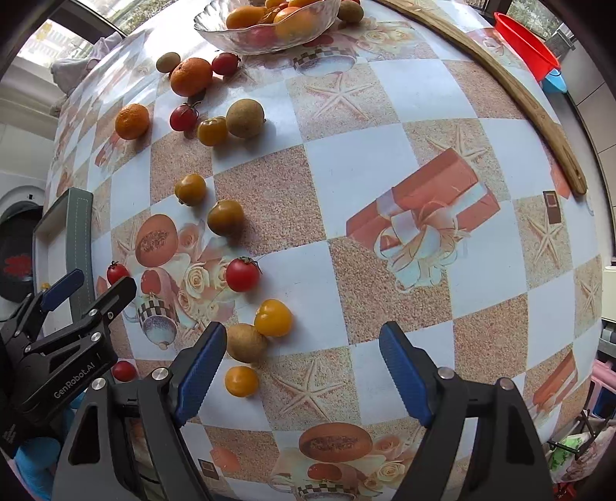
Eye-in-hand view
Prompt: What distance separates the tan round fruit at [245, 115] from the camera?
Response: 120 millimeters

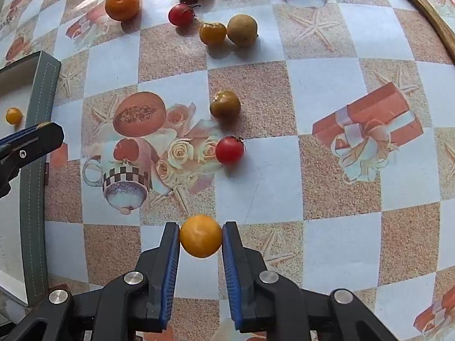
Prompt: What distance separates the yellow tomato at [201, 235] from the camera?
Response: 111 millimeters

